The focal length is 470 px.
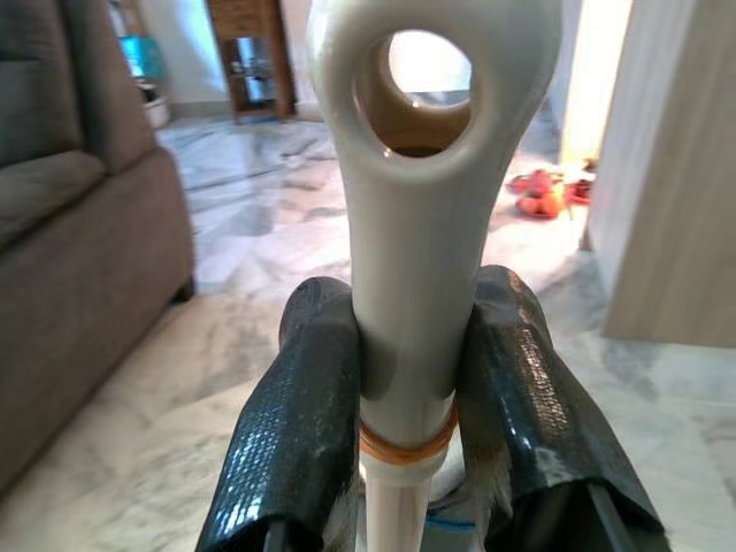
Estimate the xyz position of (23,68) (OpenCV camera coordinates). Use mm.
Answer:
(-632, -378, 866)

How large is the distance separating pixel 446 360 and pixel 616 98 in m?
1.288

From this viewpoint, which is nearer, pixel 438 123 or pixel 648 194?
pixel 438 123

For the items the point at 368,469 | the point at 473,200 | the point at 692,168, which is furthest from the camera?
the point at 692,168

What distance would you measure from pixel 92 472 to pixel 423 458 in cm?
105.8

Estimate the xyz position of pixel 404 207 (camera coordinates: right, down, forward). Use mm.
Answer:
(5, -9, 62)

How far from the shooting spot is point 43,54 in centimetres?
88.1

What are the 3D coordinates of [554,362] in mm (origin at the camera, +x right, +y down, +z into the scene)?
(28, 13, 69)

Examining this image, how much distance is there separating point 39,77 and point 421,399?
1084mm

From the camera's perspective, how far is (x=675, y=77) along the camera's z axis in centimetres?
78.8

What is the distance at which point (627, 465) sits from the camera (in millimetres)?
59

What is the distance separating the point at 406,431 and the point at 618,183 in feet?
3.701

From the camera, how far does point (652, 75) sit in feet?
2.975

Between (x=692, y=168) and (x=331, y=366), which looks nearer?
(x=331, y=366)

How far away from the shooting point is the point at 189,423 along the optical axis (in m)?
1.008

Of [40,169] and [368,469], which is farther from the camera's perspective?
[40,169]

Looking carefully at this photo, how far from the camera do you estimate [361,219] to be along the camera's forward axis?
0.067 metres

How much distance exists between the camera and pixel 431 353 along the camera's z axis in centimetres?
8.0

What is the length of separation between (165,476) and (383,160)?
1.021m

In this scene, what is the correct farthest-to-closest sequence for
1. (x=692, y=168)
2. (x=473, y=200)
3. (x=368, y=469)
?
(x=692, y=168) > (x=368, y=469) > (x=473, y=200)

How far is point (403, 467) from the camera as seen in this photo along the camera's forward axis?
10.3 centimetres

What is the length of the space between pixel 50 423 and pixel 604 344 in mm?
1170

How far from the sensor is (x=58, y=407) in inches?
36.28
